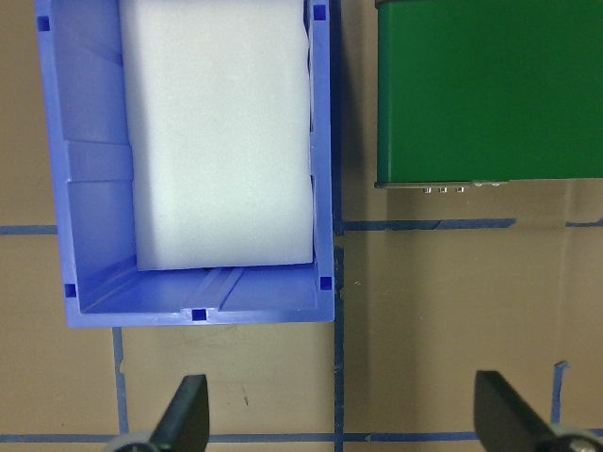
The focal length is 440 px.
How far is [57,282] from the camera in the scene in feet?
1.55

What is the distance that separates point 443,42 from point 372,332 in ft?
0.96

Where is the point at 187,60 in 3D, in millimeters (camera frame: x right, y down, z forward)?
(-110, -155, 407)

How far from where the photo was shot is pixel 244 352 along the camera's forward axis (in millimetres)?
481

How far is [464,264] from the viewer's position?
46.0 cm

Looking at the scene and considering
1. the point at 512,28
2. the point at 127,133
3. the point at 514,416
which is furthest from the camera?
the point at 127,133

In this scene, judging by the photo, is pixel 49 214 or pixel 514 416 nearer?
pixel 514 416

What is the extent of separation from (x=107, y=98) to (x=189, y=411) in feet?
1.12

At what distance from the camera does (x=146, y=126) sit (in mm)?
416

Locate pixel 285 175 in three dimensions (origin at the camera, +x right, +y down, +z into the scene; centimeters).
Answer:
(-1.9, -4.9, 42.1)

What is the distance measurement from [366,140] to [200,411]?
35.4 cm

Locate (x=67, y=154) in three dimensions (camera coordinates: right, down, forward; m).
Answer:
(-0.176, -0.053, 0.323)

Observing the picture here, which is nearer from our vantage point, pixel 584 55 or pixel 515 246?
pixel 584 55

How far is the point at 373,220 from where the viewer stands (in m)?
0.45

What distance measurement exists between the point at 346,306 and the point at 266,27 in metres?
0.29

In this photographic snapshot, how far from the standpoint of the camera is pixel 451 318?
1.539 ft

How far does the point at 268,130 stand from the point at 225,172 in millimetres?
58

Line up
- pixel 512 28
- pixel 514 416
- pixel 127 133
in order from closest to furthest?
1. pixel 514 416
2. pixel 512 28
3. pixel 127 133

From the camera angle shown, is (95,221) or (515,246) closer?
(95,221)

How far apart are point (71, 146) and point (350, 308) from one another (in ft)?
1.00

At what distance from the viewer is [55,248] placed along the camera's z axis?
467 mm

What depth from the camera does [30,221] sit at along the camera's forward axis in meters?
0.46

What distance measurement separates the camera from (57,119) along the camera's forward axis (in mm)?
317
